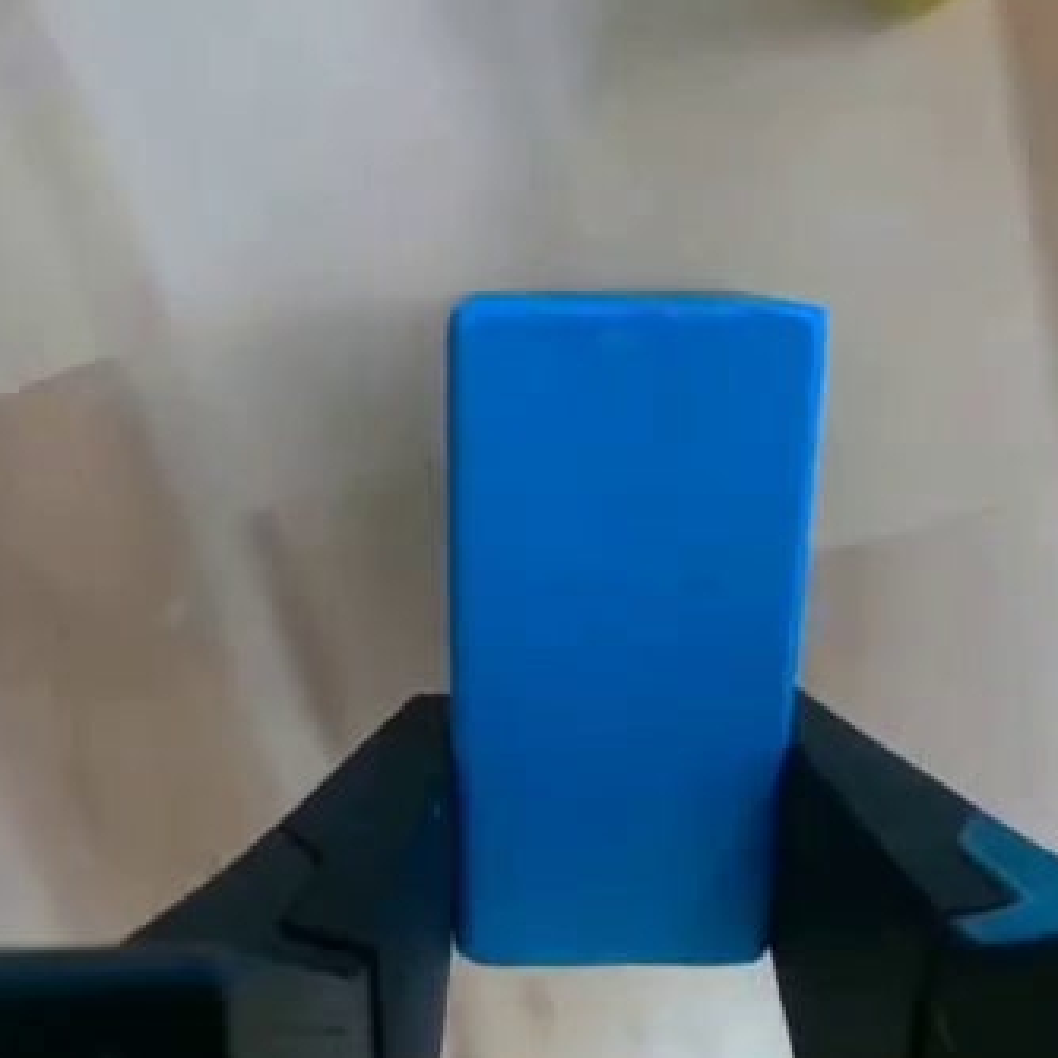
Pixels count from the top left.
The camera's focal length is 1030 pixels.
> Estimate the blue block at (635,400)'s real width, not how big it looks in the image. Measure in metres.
Looks like 0.029 m.
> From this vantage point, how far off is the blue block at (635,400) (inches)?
Looks like 3.2 in.
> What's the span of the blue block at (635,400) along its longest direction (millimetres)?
Estimated 58 mm.
